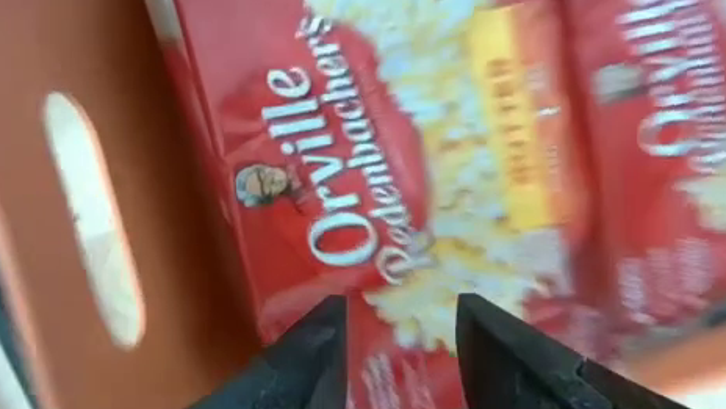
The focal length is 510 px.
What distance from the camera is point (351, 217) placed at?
12.8 cm

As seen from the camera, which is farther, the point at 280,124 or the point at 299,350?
the point at 280,124

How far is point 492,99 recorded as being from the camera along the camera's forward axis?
0.445ft

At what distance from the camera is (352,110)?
0.127 meters

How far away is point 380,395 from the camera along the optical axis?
0.428 feet

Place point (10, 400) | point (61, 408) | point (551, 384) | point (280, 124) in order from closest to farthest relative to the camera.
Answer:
point (551, 384), point (61, 408), point (280, 124), point (10, 400)

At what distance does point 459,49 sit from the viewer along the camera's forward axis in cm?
13.2

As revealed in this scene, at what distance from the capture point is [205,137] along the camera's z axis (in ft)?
0.415

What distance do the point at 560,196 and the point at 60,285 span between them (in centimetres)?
12.4

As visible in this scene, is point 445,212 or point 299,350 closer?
point 299,350

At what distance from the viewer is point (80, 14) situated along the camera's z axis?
0.393 feet

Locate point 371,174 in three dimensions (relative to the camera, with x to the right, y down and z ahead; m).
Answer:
(0.002, -0.007, 0.128)

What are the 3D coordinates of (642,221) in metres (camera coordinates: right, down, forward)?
(0.083, 0.005, 0.150)

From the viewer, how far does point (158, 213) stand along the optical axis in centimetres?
13.3

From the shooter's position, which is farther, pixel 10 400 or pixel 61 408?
pixel 10 400

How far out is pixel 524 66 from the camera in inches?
5.43

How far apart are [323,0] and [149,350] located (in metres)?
0.093

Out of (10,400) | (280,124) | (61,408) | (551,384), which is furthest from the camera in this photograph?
(10,400)

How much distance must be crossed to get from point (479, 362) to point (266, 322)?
0.190 ft

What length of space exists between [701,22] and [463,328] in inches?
4.65

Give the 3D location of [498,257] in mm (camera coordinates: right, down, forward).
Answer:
(37, 14, 136)

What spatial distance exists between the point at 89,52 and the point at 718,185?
0.587 ft

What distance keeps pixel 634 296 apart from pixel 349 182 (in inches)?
3.72
